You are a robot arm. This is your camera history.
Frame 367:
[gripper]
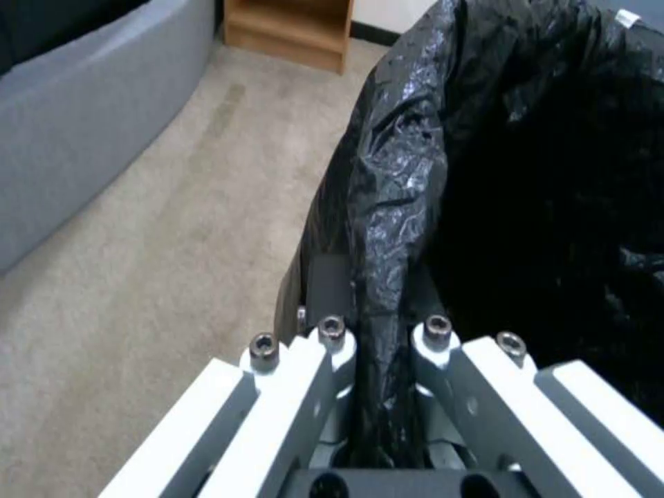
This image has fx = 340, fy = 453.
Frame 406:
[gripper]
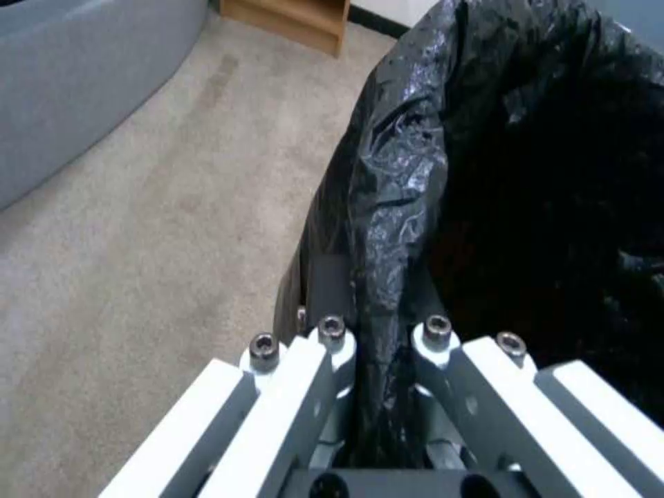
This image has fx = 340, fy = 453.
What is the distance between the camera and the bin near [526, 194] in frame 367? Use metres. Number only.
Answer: 0.198
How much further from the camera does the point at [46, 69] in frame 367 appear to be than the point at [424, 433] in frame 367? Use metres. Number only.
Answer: 0.401
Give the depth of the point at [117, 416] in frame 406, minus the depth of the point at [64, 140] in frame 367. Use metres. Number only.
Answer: -0.138
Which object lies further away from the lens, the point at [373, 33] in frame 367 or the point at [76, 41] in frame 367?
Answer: point at [373, 33] in frame 367
